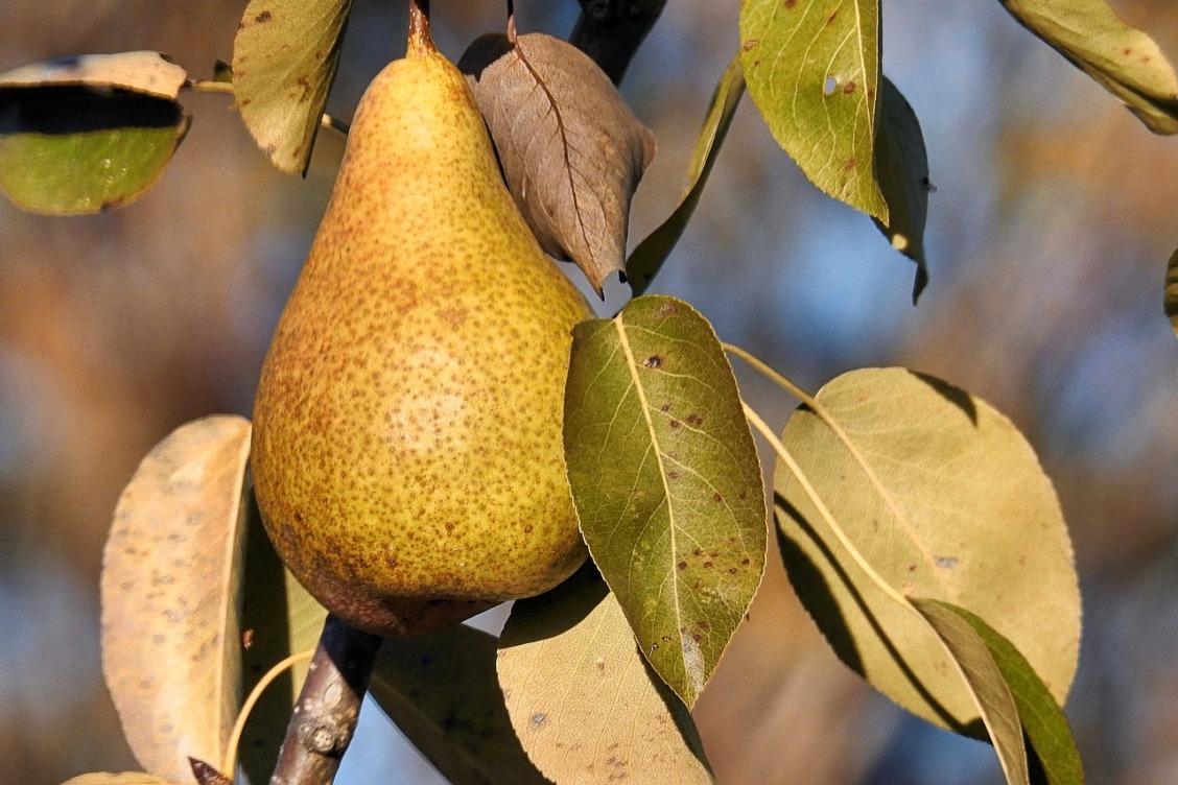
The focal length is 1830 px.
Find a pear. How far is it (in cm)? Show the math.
Pixel: (421, 376)
Endpoints: (416, 629), (421, 18)
Size in the image = sqrt((421 - 416)**2 + (629 - 18)**2) = 611 px
Real size ~ 10.2 cm
Distance from the camera = focal length * real size / size in the image = 1830 * 10.2 / 611 = 30.5 cm
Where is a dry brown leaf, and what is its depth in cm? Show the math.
Pixel: (562, 146)
Endpoints: (505, 36), (623, 278)
Size in the image = sqrt((623 - 505)**2 + (278 - 36)**2) = 269 px
Real size ~ 4.9 cm
Distance from the camera = focal length * real size / size in the image = 1830 * 4.9 / 269 = 33.3 cm
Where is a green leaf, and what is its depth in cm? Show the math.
Pixel: (667, 480)
Endpoints: (635, 301), (691, 703)
Size in the image = sqrt((691 - 635)**2 + (703 - 301)**2) = 406 px
Real size ~ 6.5 cm
Distance from the camera = focal length * real size / size in the image = 1830 * 6.5 / 406 = 29.3 cm
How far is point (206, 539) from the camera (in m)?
0.376
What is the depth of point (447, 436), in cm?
29.7
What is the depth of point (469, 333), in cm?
30.3
